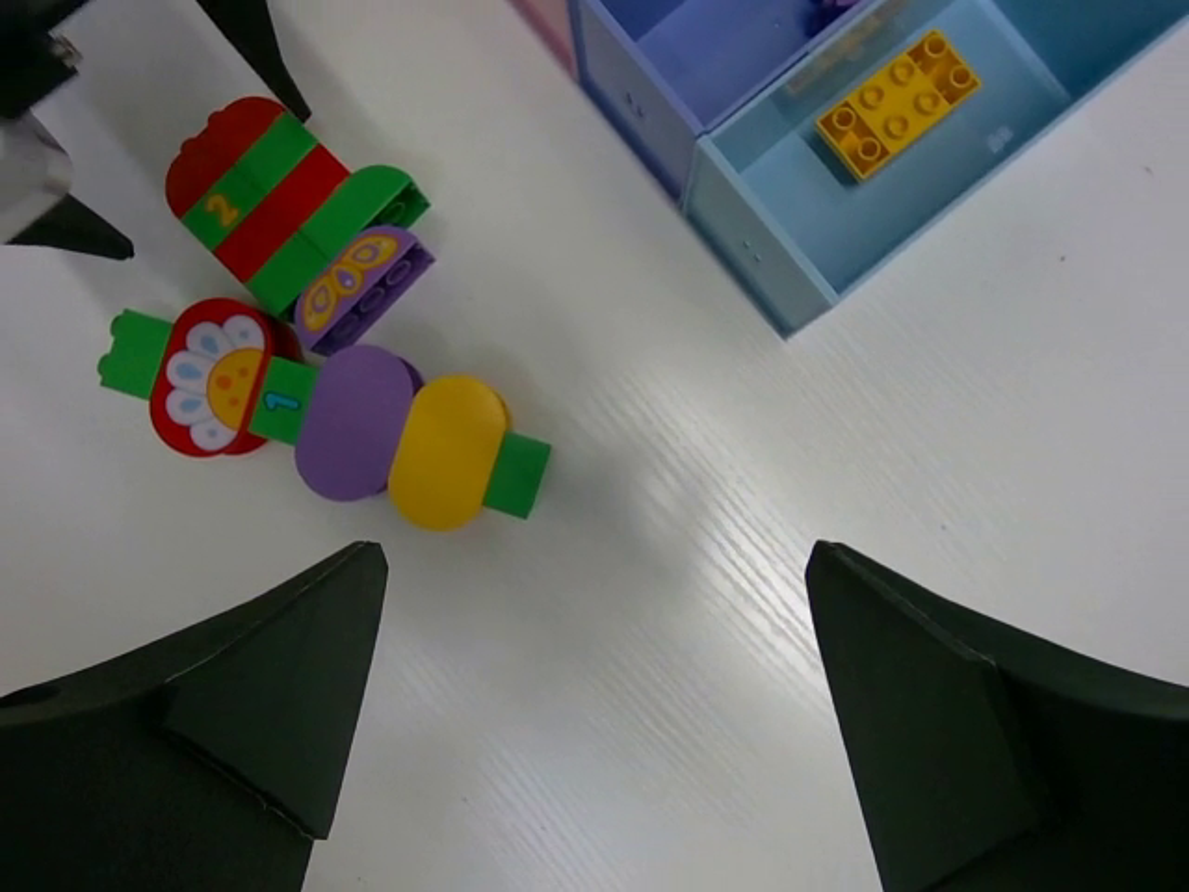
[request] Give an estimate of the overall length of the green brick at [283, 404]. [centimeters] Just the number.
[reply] 3.1
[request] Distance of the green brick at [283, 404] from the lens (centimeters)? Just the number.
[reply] 28.5
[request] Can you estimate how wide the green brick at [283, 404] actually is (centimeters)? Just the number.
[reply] 1.9
